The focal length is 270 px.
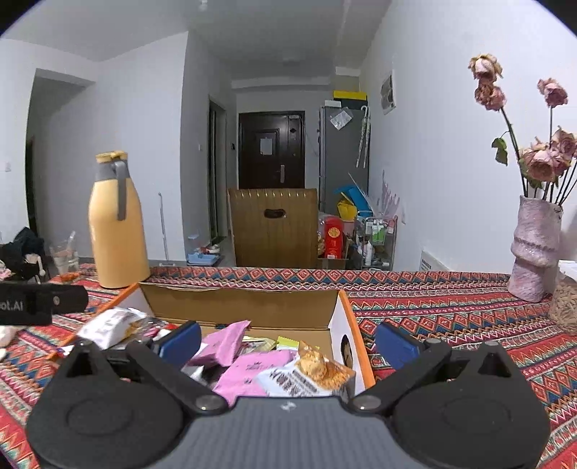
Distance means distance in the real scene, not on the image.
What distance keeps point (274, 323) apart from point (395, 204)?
6.049 feet

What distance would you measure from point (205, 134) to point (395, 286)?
327.0 cm

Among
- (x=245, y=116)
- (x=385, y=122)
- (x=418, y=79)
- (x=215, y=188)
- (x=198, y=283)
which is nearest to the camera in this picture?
(x=198, y=283)

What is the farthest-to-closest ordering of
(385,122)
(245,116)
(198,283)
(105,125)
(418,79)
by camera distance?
1. (245,116)
2. (105,125)
3. (385,122)
4. (418,79)
5. (198,283)

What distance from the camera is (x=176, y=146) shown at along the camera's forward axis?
2.426 meters

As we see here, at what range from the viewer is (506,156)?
0.412 m

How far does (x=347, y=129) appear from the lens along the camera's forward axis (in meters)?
2.711

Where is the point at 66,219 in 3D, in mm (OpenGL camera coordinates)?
(-3042, 556, -2697)

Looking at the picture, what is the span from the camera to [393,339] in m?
0.112

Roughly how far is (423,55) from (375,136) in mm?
1357

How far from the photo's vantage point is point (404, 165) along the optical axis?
1699mm

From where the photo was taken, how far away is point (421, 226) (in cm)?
147.4

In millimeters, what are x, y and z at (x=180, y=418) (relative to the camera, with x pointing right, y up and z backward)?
(-24, -35, -48)

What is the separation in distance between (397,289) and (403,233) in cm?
139.3

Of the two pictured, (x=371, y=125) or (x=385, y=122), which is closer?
(x=385, y=122)

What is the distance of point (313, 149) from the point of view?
14.630 feet

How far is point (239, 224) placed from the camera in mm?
1125

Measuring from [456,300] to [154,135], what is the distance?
9.761 ft

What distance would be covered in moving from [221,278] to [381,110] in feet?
7.655

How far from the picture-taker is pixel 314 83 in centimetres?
380.0

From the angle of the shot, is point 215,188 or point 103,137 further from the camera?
point 215,188

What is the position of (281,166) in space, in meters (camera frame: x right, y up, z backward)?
(-0.139, 1.691, -4.614)

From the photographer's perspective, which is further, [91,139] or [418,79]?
[91,139]
